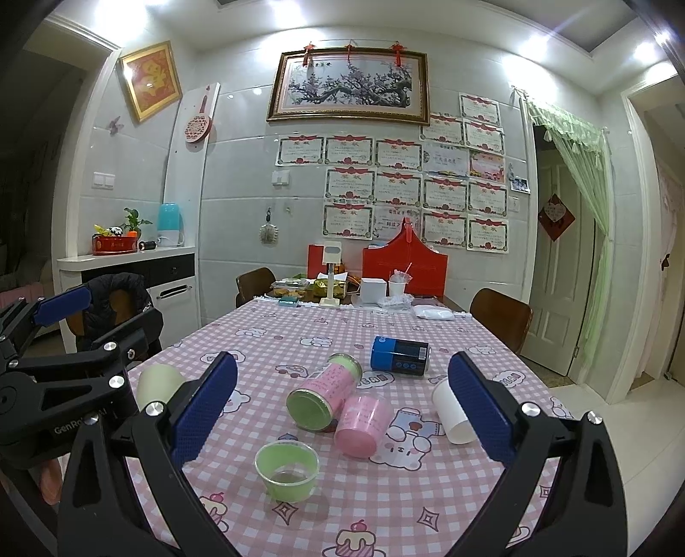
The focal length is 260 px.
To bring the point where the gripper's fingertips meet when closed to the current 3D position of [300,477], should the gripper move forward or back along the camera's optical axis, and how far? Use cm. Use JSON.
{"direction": "forward", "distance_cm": 10.2}

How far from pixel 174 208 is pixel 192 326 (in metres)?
0.779

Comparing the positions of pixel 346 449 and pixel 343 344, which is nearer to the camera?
pixel 346 449

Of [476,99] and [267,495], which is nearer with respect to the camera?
[267,495]

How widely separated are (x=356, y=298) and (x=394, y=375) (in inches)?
23.97

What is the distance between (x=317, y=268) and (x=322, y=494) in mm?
1149

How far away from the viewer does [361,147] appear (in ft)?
4.444

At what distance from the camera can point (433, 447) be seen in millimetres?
285

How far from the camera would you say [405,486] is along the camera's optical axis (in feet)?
0.724

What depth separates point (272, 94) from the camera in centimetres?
132.0

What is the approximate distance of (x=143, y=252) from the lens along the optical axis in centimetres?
106.9

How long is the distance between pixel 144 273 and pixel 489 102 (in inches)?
88.26

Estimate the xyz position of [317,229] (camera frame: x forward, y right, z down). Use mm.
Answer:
(1452, -133, -276)

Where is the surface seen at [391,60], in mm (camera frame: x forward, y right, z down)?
(1217, 315, -1379)

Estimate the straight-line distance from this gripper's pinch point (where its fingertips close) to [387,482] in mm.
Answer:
221

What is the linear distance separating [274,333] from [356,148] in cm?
115.0

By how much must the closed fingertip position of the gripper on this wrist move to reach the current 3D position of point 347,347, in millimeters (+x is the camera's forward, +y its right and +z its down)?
(483, 13, 123)

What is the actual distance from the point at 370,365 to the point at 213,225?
1429mm

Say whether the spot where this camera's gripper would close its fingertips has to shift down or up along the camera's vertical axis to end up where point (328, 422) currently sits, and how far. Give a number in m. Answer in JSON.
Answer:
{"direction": "down", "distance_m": 0.147}

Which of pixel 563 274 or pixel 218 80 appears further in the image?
pixel 563 274

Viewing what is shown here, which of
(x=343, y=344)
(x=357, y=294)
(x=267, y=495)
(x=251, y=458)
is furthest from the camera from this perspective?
(x=357, y=294)

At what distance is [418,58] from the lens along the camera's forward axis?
1192mm

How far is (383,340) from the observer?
1.643ft

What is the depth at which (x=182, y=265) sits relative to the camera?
141.0 cm

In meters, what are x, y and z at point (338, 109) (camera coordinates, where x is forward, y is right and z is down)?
(1.316, -0.020, -0.991)

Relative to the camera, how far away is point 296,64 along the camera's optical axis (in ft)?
4.193

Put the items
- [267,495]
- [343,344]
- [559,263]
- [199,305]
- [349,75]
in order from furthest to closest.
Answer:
1. [559,263]
2. [199,305]
3. [349,75]
4. [343,344]
5. [267,495]
